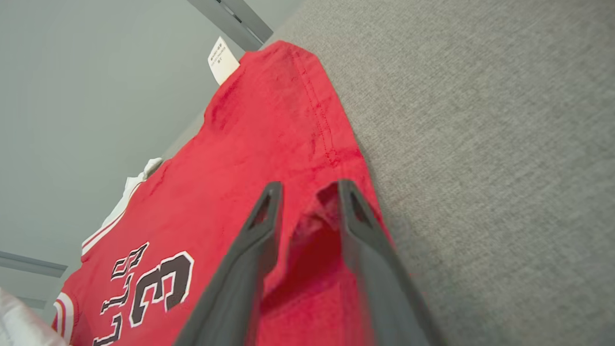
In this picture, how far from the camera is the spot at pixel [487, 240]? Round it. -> about 10 cm
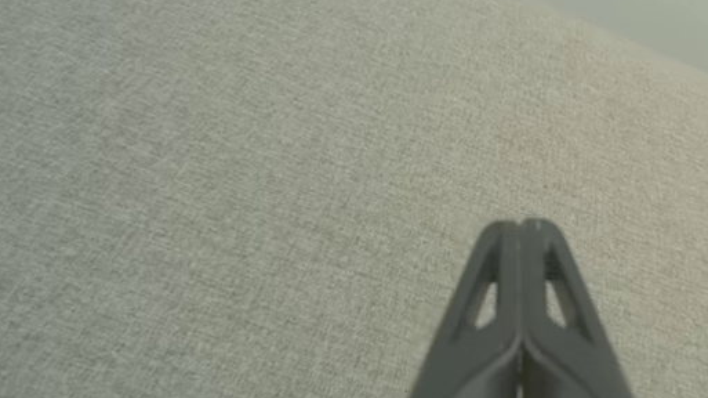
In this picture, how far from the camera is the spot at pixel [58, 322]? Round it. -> about 19 cm
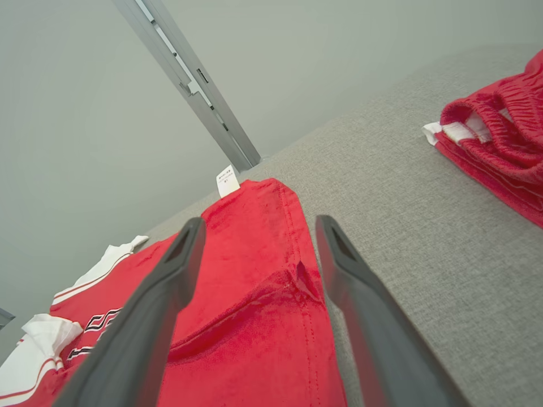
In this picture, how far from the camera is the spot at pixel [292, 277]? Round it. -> about 19 cm
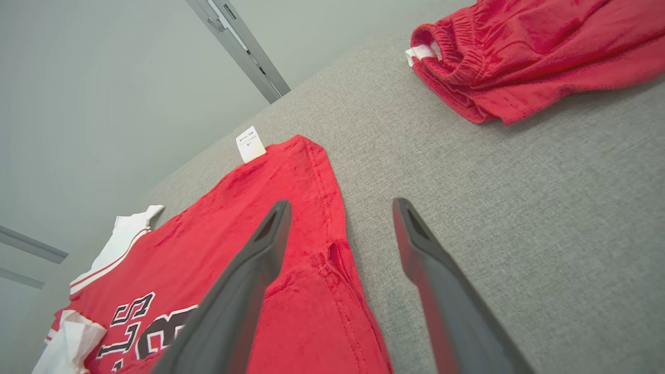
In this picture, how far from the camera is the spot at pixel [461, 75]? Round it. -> about 18 cm
